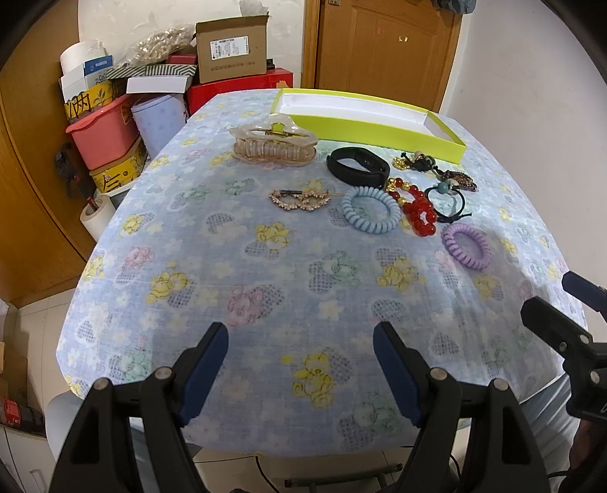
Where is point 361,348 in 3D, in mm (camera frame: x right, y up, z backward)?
(33, -58, -124)

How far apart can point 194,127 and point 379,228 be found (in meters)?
0.32

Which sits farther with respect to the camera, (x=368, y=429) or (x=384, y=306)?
(x=384, y=306)

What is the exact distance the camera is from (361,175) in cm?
20.9

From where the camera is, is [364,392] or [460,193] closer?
[364,392]

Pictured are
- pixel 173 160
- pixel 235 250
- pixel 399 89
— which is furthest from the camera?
pixel 399 89

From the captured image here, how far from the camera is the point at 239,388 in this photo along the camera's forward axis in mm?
105

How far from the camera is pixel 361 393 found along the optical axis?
106 millimetres

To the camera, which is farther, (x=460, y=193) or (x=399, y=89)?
(x=399, y=89)

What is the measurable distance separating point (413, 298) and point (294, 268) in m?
0.08

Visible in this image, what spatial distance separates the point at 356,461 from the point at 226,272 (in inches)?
5.49

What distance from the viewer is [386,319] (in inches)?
5.38

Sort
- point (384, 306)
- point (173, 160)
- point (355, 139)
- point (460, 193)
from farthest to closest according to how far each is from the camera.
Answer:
point (355, 139)
point (173, 160)
point (460, 193)
point (384, 306)

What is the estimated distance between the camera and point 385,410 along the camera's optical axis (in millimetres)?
98

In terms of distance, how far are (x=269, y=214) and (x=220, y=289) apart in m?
0.07

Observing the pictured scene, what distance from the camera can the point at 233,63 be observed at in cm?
62.7

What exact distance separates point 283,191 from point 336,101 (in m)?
0.28

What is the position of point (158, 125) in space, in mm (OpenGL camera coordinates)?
(-476, 413, -604)

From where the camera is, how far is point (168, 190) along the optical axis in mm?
207

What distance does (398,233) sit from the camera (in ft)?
0.60

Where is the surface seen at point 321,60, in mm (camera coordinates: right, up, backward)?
(81, 821, -803)

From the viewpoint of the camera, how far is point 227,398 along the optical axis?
101 millimetres

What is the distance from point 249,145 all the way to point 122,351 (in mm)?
211
